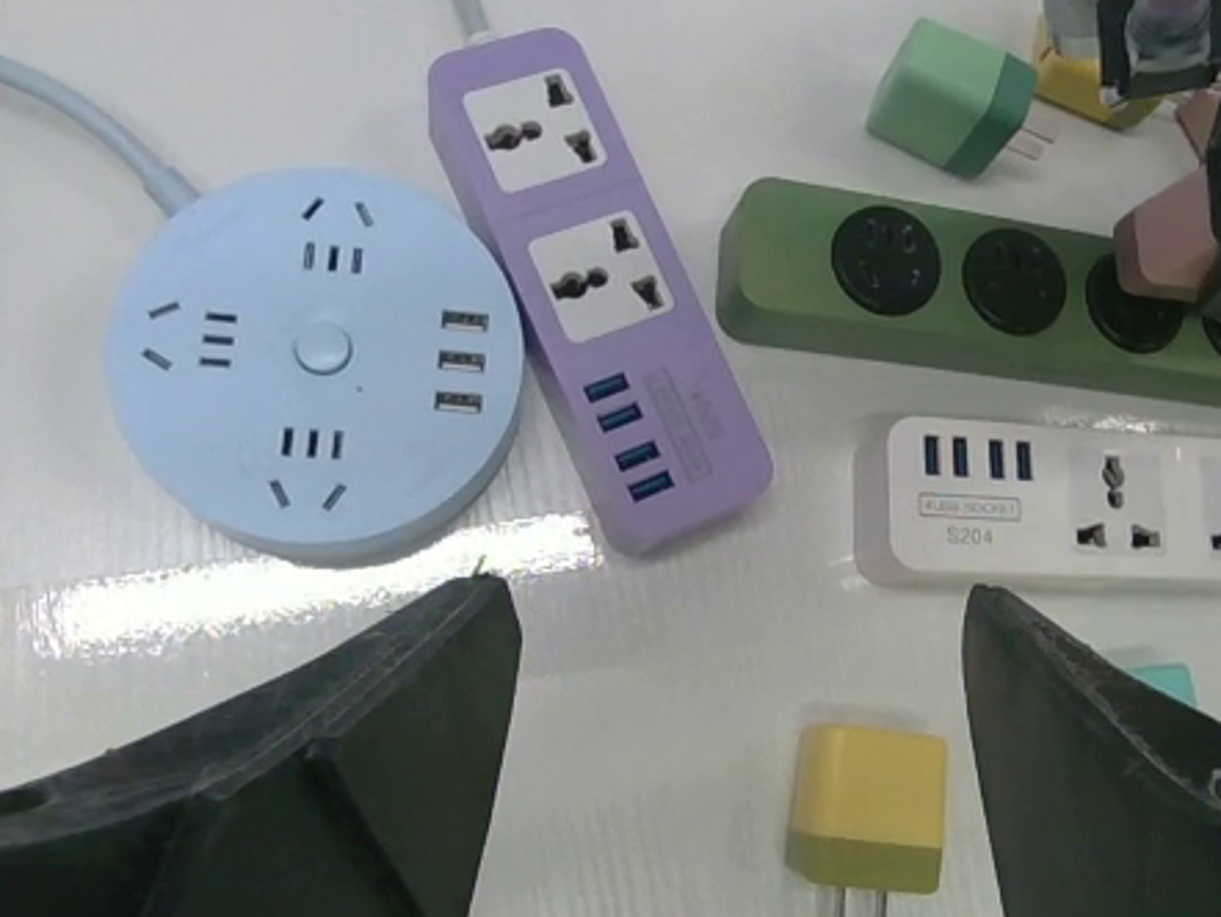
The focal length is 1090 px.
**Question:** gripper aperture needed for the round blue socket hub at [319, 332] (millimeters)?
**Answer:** 105 mm.

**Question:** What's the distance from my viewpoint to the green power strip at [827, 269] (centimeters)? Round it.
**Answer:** 34 cm.

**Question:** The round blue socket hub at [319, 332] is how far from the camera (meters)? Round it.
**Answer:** 0.29 m.

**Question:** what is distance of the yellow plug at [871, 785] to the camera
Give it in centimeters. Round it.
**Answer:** 31 cm.

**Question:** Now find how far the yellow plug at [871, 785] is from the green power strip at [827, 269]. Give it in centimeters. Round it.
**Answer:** 16 cm.

